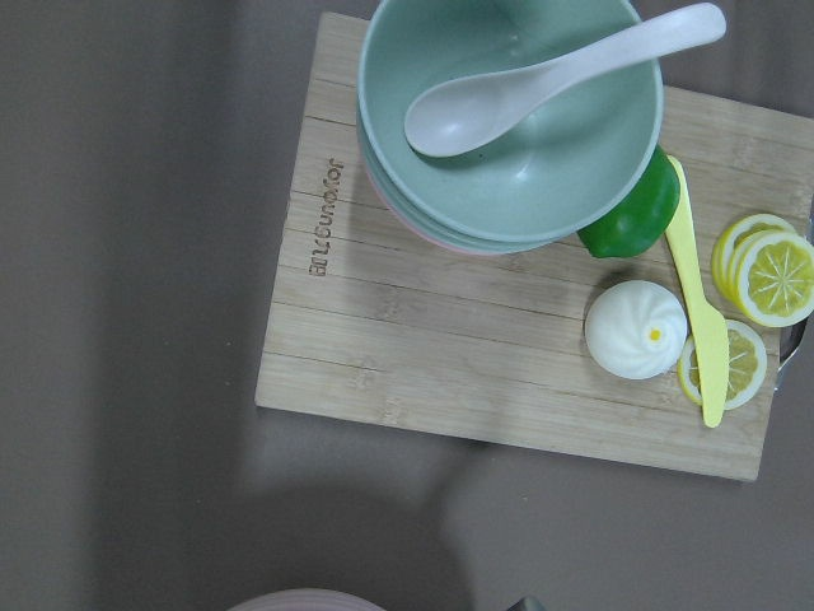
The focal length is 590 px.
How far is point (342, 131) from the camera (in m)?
0.351
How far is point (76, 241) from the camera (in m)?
0.355
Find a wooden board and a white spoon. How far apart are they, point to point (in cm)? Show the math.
Wooden board: pixel (416, 336), depth ≈ 36.1 cm
White spoon: pixel (459, 115), depth ≈ 29.1 cm
Gap in the image plane ≈ 11.5 cm
Depth gap = 36.1 - 29.1 = 7.0 cm
Straight-line distance = sqrt(gap in the image plane^2 + depth gap^2) = sqrt(11.5^2 + 7.0^2) = 13.5 cm
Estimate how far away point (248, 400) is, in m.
0.369
